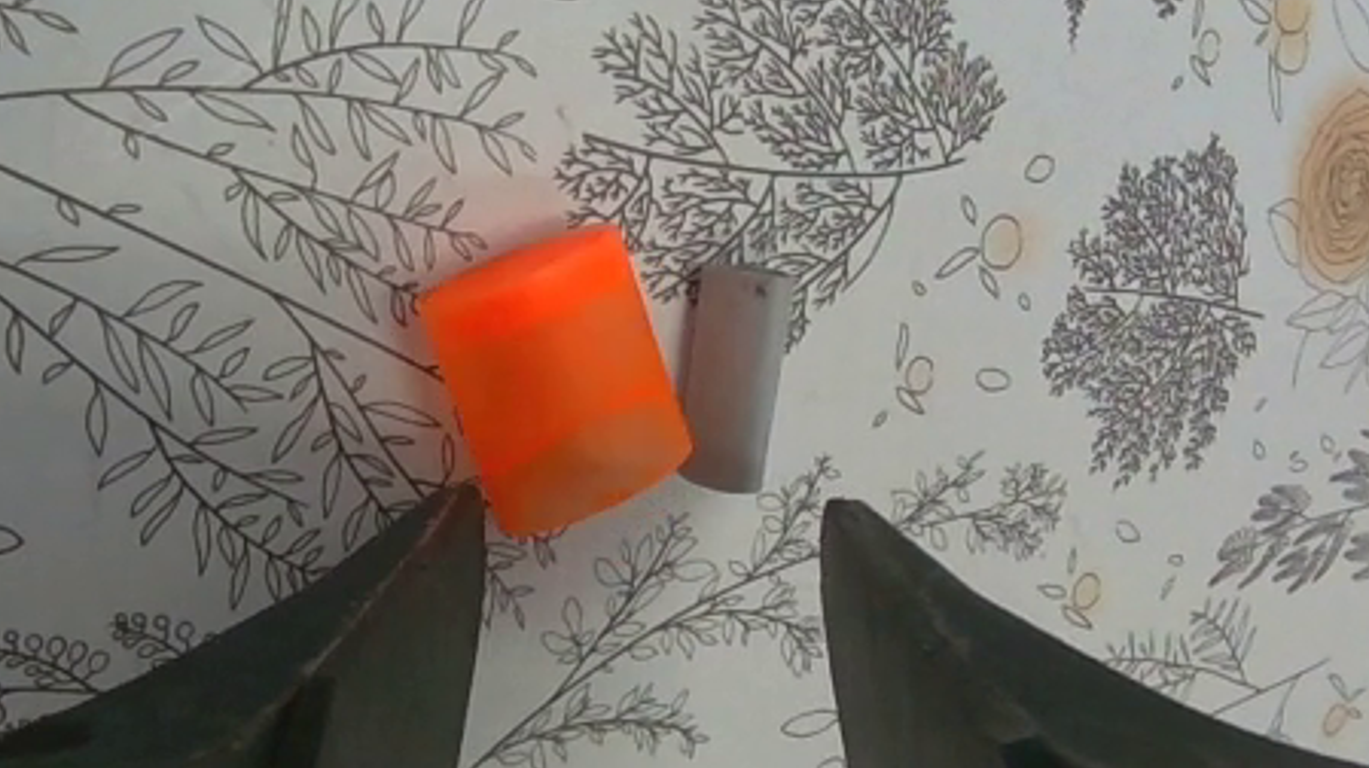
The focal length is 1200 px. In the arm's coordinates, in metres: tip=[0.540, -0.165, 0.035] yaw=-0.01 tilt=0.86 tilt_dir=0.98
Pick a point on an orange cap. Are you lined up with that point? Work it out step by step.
Orange cap: at (544, 342)
Spot straight below the gripper: (644, 519)
Gap right in the image: about -0.014 m
Gap up in the image: about 0.024 m
Image right, in the arm's axes = (cos(yaw), sin(yaw)) = (cos(-0.01), sin(-0.01)) = (1.000, -0.010)
Image up, in the arm's axes = (-sin(yaw), cos(yaw)) = (0.010, 1.000)
Move = gap right * image right + gap up * image up = -0.014 * (1.000, -0.010) + 0.024 * (0.010, 1.000) = (-0.014, 0.024) m
Target = tip + move = (0.540, -0.165) + (-0.014, 0.024) = (0.526, -0.141) m
Length of the move = sqrt((-0.014)^2 + 0.024^2) = 0.028 m
Lined up (within 0.02 m)? 0.028 >= 0.02, so no
